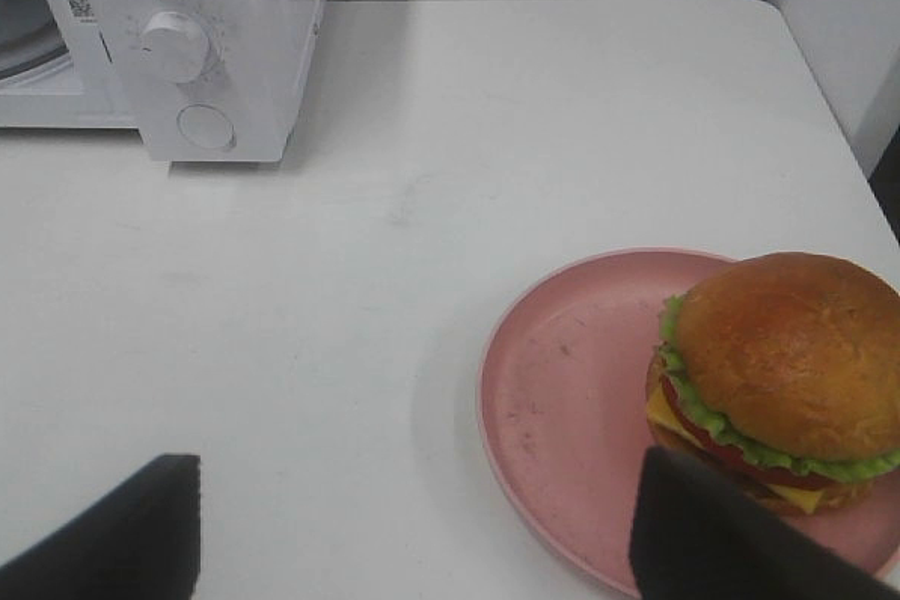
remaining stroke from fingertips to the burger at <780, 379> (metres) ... 0.171
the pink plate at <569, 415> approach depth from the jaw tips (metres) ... 0.245
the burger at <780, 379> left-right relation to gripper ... right
